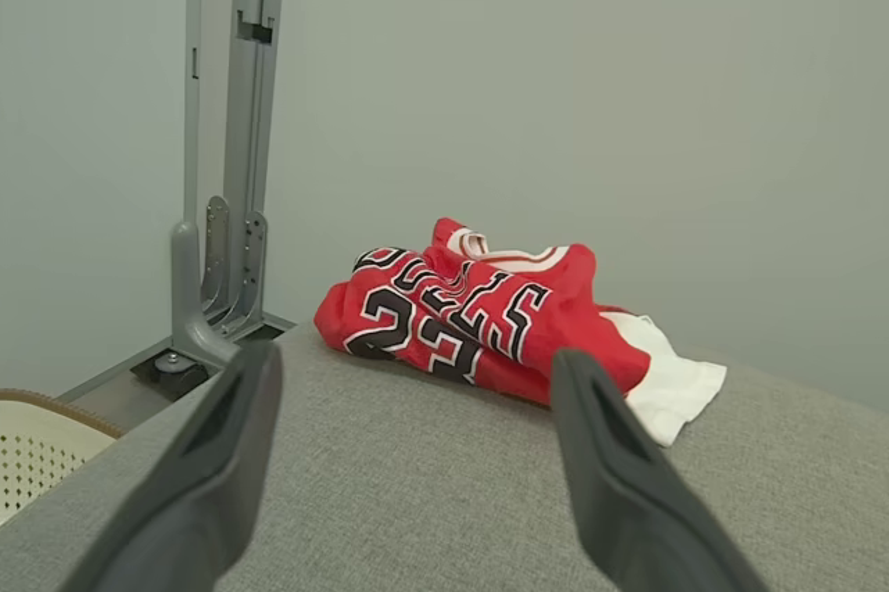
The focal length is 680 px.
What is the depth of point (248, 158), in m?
0.821
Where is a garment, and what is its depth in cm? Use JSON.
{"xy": [479, 322], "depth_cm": 37.2}
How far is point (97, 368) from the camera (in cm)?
78.1
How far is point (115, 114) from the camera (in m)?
0.680
